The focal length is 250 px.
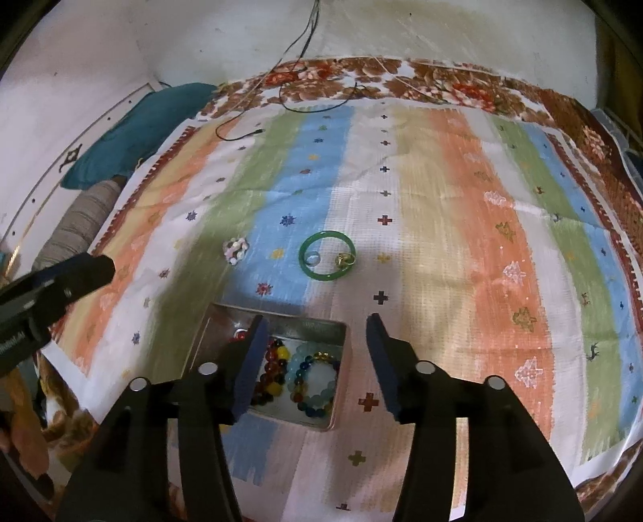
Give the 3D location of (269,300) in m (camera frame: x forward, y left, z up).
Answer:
(0.293, 0.063, -0.046)

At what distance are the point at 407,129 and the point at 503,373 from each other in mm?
495

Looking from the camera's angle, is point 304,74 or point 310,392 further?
point 304,74

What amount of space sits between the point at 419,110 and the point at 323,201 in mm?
427

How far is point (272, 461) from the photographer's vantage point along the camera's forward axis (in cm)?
17.7

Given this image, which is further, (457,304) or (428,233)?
(428,233)

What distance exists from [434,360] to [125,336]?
0.42m

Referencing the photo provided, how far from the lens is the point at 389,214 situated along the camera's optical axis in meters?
0.33

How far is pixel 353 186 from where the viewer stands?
377mm

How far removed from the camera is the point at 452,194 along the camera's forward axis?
336 mm

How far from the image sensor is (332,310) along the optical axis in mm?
274

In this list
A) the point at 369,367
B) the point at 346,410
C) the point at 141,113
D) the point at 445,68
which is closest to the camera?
the point at 346,410

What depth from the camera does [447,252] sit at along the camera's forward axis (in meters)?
0.29

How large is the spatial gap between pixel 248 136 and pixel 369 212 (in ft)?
1.35

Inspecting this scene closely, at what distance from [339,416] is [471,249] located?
257 mm

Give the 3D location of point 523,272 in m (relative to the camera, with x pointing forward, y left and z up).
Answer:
(0.250, -0.272, -0.014)

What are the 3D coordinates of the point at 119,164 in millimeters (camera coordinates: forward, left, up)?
(536, 635, 310)

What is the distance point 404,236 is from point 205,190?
1.276 feet

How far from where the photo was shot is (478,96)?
522 mm

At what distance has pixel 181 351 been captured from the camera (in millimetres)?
259

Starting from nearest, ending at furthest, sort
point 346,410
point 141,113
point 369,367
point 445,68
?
point 346,410
point 369,367
point 445,68
point 141,113

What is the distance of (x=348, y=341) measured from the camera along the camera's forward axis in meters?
0.19
